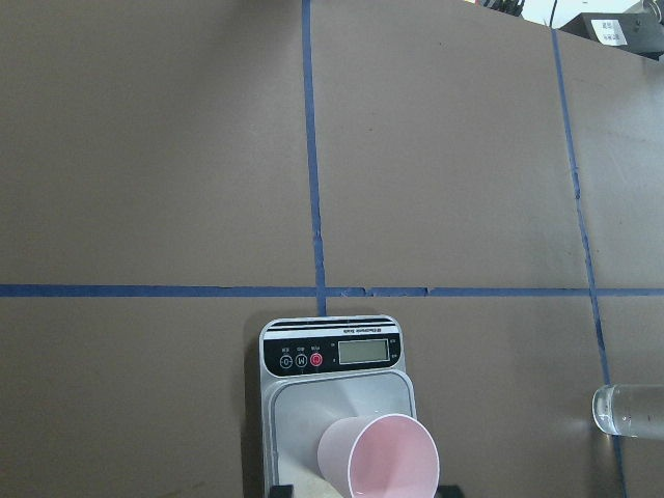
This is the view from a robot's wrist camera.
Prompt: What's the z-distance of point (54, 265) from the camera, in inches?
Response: Its depth is about 15.5 inches.

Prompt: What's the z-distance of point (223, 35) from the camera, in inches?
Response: Its depth is about 19.6 inches.

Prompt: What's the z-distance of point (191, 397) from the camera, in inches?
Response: Its depth is about 16.3 inches.

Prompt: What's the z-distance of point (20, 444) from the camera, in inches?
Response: Its depth is about 14.1 inches.

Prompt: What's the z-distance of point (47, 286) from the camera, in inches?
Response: Its depth is about 15.2 inches.

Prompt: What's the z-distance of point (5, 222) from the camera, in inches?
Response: Its depth is about 15.2 inches.

